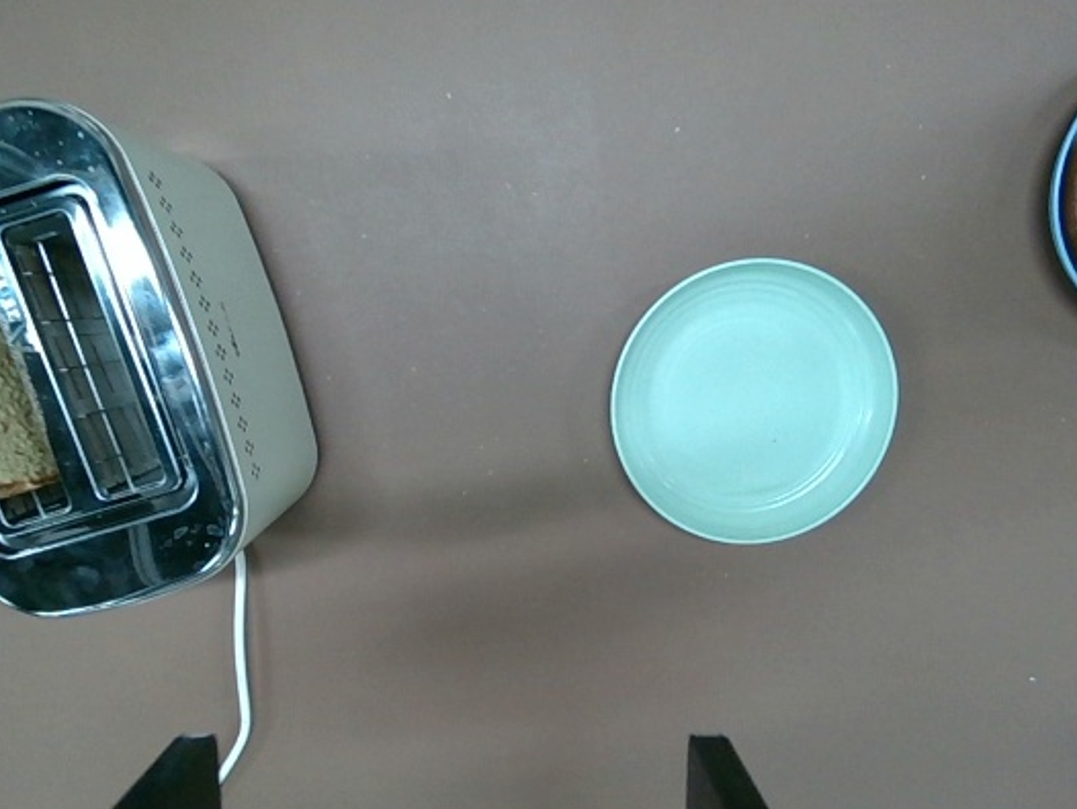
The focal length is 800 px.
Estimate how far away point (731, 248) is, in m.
0.553
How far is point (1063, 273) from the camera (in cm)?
55.4
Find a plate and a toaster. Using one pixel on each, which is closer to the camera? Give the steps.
Plate: pixel (756, 390), depth ≈ 56.6 cm
Toaster: pixel (111, 252), depth ≈ 37.7 cm
Comparison: 37.7 < 56.6
Closer to the camera: toaster
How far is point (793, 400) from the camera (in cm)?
56.6
